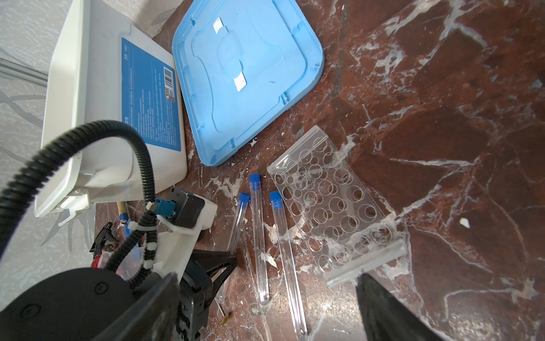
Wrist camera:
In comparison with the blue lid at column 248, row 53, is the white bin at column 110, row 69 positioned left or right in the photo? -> left
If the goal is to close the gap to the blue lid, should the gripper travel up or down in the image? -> up
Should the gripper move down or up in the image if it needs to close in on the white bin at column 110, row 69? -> up
